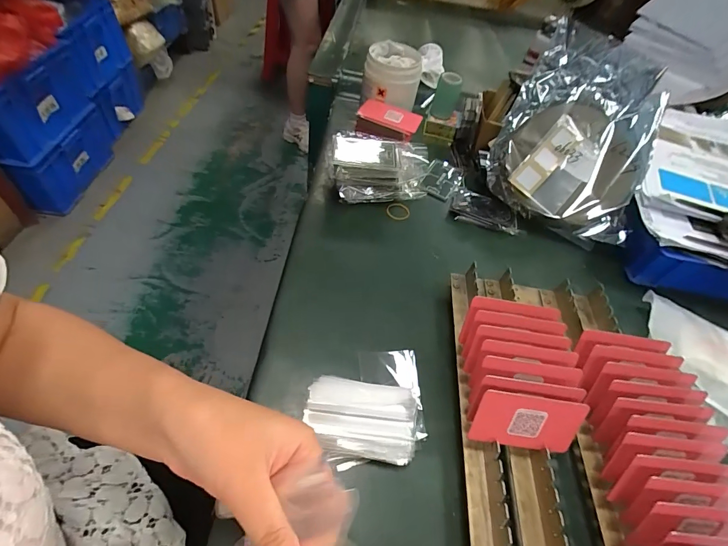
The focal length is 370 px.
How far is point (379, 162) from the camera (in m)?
0.49
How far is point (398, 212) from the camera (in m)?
0.52
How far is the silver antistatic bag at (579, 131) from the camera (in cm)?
52.6
